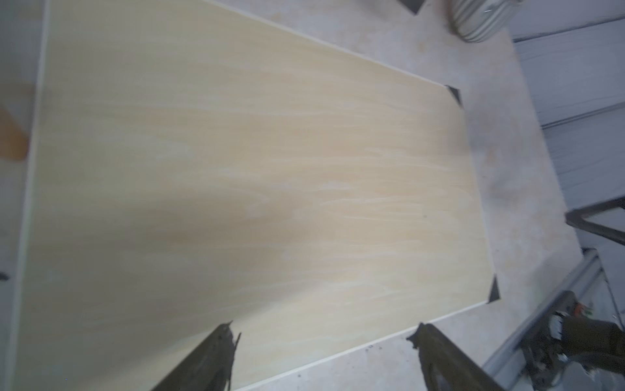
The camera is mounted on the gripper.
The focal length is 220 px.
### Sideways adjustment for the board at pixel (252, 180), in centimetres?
5.7 centimetres left

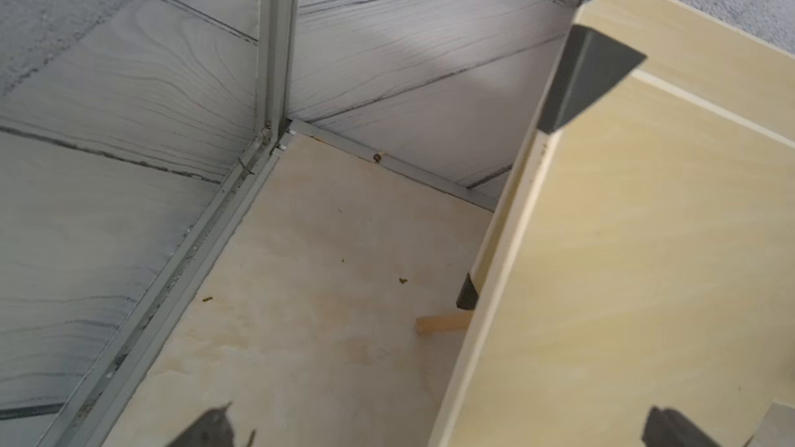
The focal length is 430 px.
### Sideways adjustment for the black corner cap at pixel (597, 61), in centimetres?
5.9 centimetres right

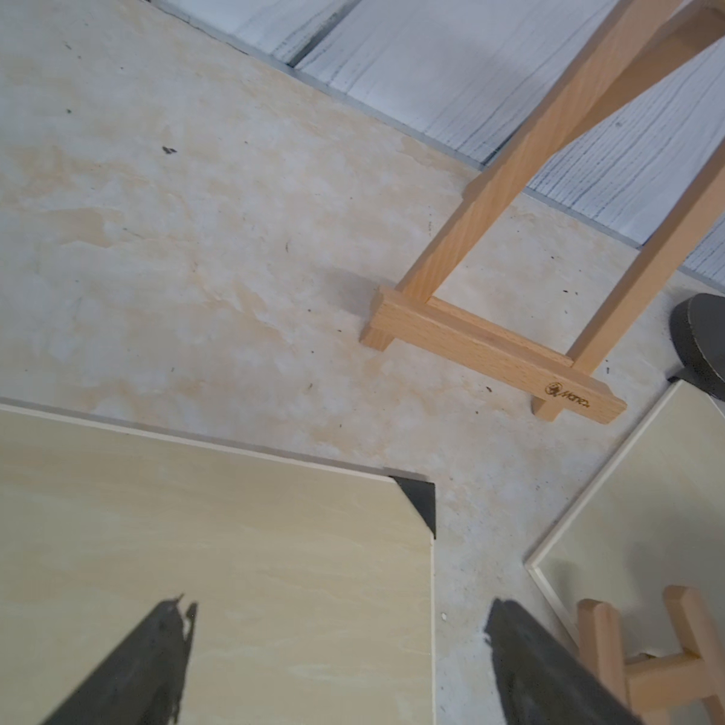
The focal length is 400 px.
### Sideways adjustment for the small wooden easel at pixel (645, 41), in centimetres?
14.5 centimetres right

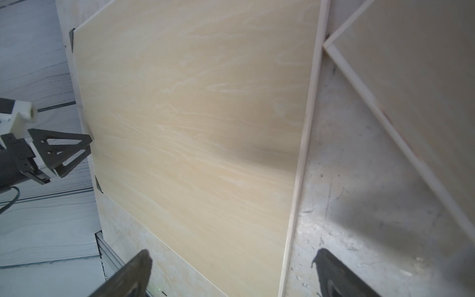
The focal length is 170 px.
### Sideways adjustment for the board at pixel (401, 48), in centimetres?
7.7 centimetres right

